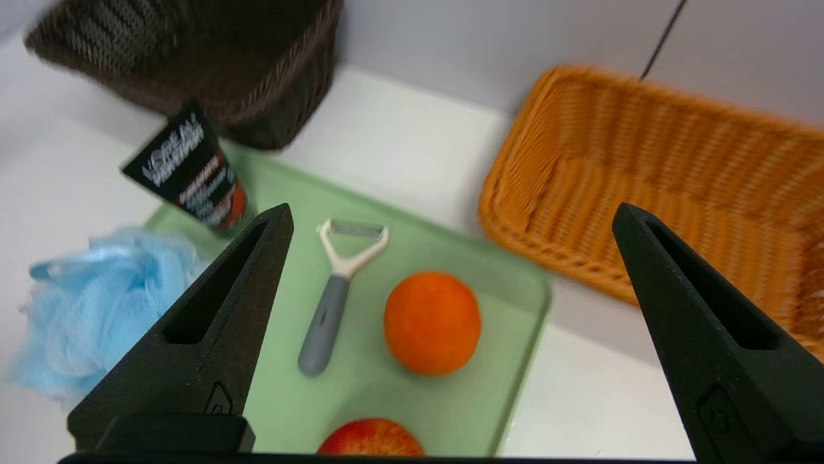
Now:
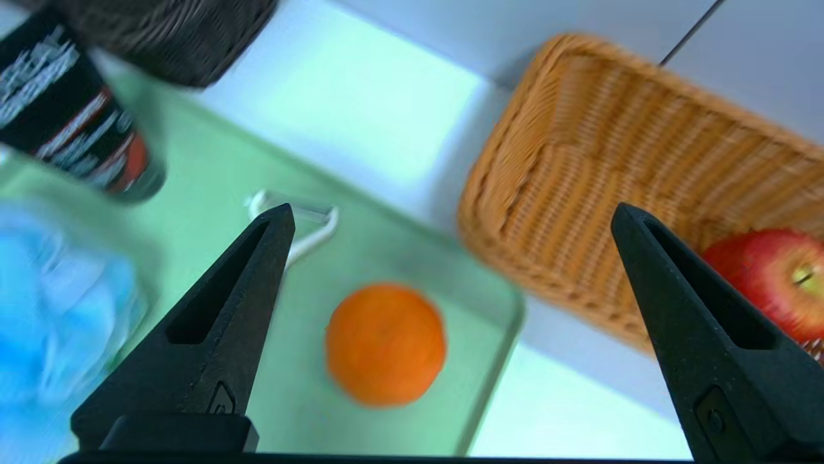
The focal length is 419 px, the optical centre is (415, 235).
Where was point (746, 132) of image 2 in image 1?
[733, 120]
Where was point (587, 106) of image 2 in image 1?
[588, 121]
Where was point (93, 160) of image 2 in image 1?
[210, 204]
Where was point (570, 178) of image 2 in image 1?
[584, 183]
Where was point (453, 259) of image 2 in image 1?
[487, 259]
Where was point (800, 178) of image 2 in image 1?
[796, 153]
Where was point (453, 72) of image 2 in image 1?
[475, 112]
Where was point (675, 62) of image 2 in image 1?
[654, 73]
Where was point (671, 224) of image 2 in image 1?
[685, 214]
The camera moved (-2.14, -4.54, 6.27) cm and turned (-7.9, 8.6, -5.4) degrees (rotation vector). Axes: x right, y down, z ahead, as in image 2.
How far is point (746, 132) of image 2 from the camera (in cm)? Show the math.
In image 1: (733, 120)
Lens distortion: small
Corrected for the turn = (733, 120) rotated by (7.9, -8.6, 5.4) degrees = (665, 96)
Disparity in x = 665 − 746 = -81 px
Pixels from centre = 665 − 415 = 250 px
Depth = (focal length × move right − pixels from centre × move ahead) ÷ disparity = (419 × (-2.14) − 250 × 6.27) ÷ (-81) = (-896.66 − 1567.5) ÷ (-81) = -2464.16 ÷ (-81) = 30.4 cm
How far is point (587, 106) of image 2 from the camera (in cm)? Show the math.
In image 1: (588, 121)
Lens distortion: small
Corrected for the turn = (588, 121) rotated by (7.9, -8.6, 5.4) degrees = (536, 78)
Disparity in x = 536 − 587 = -51 px
Pixels from centre = 536 − 415 = 121 px
Depth = (focal length × move right − pixels from centre × move ahead) ÷ disparity = (419 × (-2.14) − 121 × 6.27) ÷ (-51) = (-896.66 − 758.67) ÷ (-51) = -1655.33 ÷ (-51) = 32.5 cm
